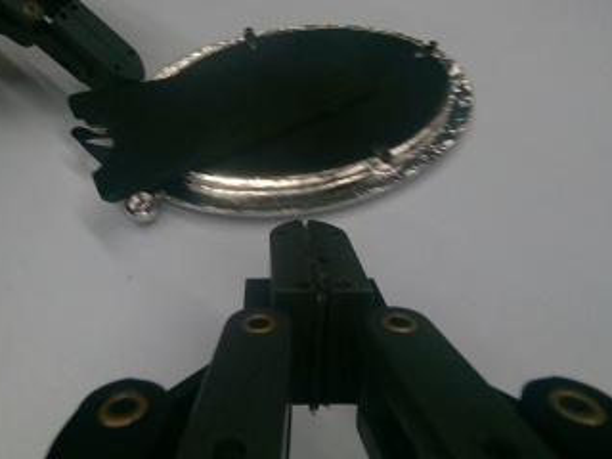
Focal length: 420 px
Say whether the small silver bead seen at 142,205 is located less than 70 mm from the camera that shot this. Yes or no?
no

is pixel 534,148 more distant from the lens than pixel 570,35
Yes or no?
no

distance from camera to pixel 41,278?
136 mm

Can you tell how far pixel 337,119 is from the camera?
183 mm

